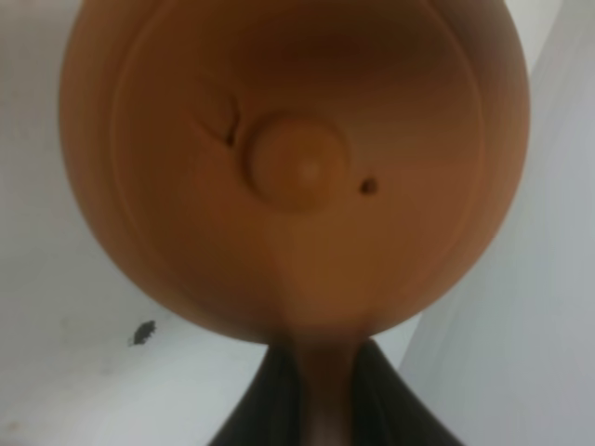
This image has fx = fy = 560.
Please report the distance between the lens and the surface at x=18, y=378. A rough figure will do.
16 cm from the camera.
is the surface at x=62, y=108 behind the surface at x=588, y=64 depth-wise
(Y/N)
N.
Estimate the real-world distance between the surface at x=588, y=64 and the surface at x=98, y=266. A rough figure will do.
Looks like 36 cm.
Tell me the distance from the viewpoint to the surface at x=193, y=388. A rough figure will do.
Estimated at 24 cm.
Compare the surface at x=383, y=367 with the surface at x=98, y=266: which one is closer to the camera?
The surface at x=383, y=367 is closer to the camera.
